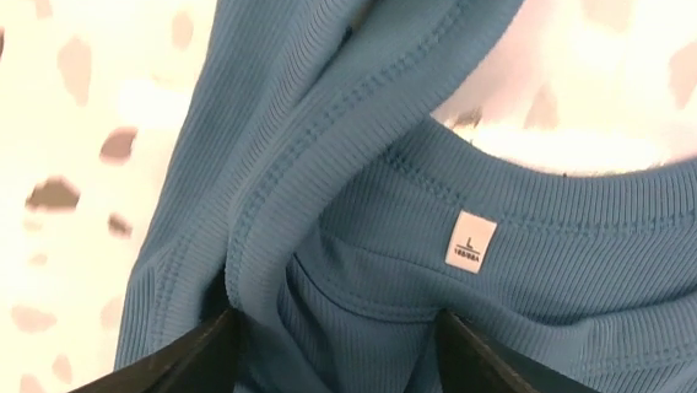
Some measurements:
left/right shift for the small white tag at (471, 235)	right by 4.0 cm
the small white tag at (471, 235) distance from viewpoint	14.2 cm
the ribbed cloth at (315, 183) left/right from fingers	left by 0.5 cm
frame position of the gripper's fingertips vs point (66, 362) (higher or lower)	higher
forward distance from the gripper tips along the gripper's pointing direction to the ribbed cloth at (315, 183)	1.5 cm
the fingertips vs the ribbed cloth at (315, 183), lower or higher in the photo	lower
